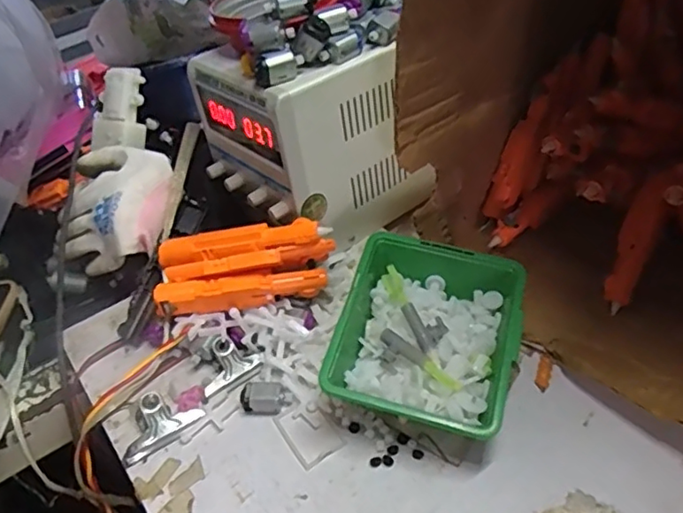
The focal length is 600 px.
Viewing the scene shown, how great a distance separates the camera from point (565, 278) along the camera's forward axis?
1.486ft

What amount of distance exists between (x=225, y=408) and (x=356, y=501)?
108 mm

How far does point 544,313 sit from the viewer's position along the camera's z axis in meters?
0.434

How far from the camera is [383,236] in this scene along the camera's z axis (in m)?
0.419

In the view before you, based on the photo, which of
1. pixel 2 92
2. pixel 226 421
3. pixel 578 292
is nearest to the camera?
pixel 226 421

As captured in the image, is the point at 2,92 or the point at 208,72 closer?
the point at 208,72

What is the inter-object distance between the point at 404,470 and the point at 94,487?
23.2 cm

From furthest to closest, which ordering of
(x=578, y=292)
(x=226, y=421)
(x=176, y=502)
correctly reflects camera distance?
(x=578, y=292) → (x=226, y=421) → (x=176, y=502)

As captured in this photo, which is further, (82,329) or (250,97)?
(82,329)

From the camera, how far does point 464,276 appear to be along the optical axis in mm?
415

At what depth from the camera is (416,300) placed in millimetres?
411

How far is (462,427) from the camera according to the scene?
34.7cm

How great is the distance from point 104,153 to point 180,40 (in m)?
0.197

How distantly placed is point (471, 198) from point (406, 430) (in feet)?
0.652

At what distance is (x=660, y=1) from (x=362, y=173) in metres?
0.263

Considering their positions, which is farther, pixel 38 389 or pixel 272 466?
pixel 38 389

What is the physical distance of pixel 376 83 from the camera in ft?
1.393

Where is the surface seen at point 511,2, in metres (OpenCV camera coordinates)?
(0.113, -0.169, 0.397)

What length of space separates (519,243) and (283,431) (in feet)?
0.767

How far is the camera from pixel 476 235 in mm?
493

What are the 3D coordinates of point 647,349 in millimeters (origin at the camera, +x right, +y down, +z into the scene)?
(207, 63, 405)

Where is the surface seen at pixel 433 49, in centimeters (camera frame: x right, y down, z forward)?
(5.8, -13.0, 37.7)

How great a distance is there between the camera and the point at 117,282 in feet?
1.651
